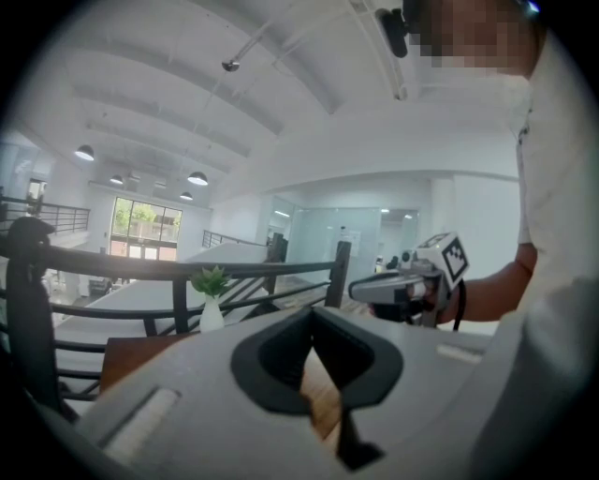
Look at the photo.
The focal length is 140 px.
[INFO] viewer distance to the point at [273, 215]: 4.333 meters
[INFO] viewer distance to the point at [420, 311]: 0.163 meters
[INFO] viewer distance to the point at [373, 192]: 3.689 meters
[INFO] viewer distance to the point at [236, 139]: 3.393 meters
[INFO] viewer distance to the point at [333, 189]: 4.428 meters
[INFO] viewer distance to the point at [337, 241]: 4.236 meters
